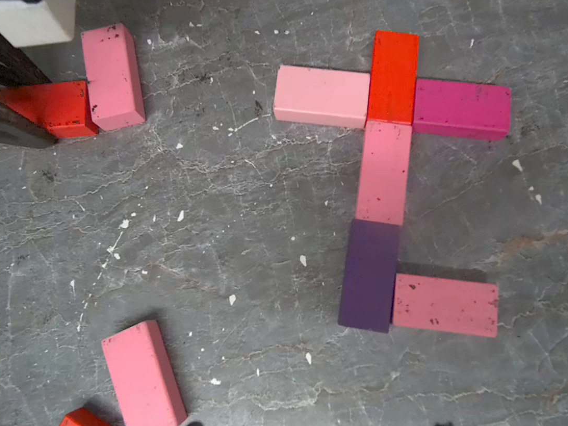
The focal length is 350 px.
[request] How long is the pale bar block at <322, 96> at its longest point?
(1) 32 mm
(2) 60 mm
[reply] (2) 60 mm
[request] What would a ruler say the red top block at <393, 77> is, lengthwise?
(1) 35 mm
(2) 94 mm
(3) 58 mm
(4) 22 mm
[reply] (3) 58 mm
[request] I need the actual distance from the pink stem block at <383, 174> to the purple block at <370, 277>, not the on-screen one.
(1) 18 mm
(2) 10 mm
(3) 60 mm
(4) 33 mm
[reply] (3) 60 mm
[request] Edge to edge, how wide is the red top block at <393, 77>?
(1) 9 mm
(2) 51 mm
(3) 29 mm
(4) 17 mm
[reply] (3) 29 mm
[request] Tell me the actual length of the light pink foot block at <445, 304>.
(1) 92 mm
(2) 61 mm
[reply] (2) 61 mm
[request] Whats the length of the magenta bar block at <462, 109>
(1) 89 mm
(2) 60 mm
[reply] (2) 60 mm
